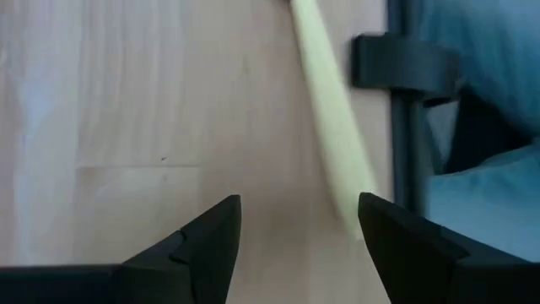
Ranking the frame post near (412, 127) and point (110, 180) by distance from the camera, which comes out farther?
The frame post near (412, 127).

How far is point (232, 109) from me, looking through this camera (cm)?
About 12.5 cm.

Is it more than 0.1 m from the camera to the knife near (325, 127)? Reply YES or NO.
YES.

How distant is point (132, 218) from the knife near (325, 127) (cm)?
About 9.5 cm.

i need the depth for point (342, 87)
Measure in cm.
About 13.4 cm.

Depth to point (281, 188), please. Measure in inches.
About 5.0 in.

